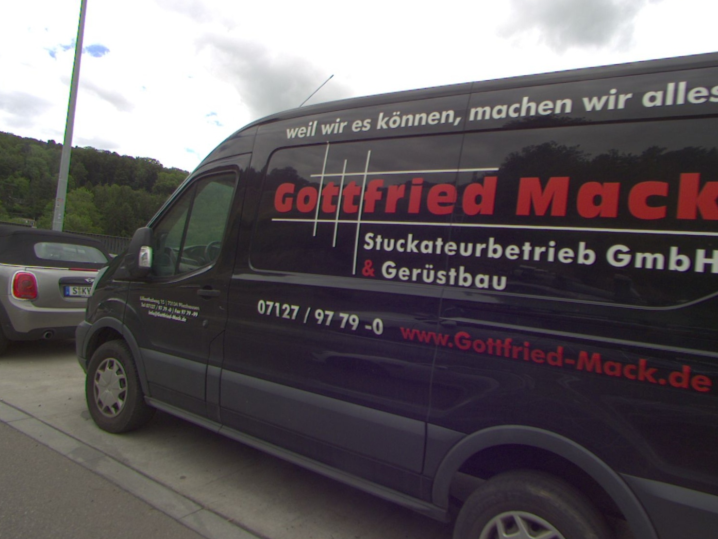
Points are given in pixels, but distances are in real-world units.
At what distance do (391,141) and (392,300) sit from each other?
0.78 m

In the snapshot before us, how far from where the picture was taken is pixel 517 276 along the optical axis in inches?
79.0

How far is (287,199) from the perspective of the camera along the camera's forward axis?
2881mm

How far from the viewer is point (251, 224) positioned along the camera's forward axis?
9.94 ft

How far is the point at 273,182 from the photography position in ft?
10.0

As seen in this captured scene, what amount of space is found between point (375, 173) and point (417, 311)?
75 cm

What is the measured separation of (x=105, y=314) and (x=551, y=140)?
11.7 feet

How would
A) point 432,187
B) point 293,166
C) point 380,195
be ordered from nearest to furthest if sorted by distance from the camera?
point 432,187
point 380,195
point 293,166

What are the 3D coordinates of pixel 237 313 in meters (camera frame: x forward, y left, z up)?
(2.98, 0.74, -0.26)

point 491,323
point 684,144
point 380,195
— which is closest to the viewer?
point 684,144

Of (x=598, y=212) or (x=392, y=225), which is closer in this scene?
(x=598, y=212)

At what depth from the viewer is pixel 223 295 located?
3091mm

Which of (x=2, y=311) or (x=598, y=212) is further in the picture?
(x=2, y=311)

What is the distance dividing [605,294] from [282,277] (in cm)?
166

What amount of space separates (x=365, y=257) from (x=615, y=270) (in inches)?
47.9

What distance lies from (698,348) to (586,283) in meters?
0.45

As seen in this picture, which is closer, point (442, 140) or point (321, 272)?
point (442, 140)

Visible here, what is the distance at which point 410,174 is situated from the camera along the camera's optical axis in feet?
7.86

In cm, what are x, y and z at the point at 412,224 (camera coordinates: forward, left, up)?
(237, -27, 21)

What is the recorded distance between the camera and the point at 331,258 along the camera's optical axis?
2618 mm

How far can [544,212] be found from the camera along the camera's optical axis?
2.00 m

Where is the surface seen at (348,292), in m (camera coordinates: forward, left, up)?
(2.56, 0.05, -0.12)

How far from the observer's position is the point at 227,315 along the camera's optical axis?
10.3ft
